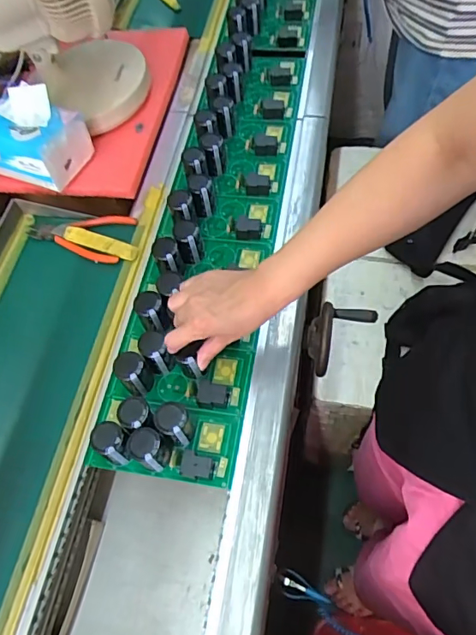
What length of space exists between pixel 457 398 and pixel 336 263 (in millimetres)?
167

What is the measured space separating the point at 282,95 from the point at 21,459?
63.0 cm

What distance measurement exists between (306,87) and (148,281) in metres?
0.40

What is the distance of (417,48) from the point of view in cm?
79.6

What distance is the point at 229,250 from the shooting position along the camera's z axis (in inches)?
25.71

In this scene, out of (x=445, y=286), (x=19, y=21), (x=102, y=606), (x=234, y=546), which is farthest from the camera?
(x=445, y=286)

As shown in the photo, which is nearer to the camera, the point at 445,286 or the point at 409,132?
the point at 409,132

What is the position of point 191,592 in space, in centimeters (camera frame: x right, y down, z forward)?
(-5.3, 31.1, 55.2)

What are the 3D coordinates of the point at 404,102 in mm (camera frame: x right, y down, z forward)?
(310, -401, 910)

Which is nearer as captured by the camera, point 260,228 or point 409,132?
point 409,132

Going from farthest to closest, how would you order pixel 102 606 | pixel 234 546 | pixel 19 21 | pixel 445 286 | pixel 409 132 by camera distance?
pixel 445 286, pixel 19 21, pixel 102 606, pixel 234 546, pixel 409 132

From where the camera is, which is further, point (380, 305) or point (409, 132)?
point (380, 305)

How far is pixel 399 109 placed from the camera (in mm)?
940

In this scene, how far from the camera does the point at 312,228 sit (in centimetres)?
45.3

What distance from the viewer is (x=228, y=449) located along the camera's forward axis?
529mm

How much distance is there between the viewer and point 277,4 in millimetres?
854

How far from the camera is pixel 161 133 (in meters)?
0.72

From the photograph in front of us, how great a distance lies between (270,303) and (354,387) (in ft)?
1.21

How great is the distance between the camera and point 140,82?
0.71 metres

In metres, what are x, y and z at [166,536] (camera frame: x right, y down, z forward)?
(-0.085, 0.260, 0.580)

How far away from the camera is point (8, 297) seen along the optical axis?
2.105 ft

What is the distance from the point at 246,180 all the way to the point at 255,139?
0.240ft

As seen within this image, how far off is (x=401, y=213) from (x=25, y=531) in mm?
484
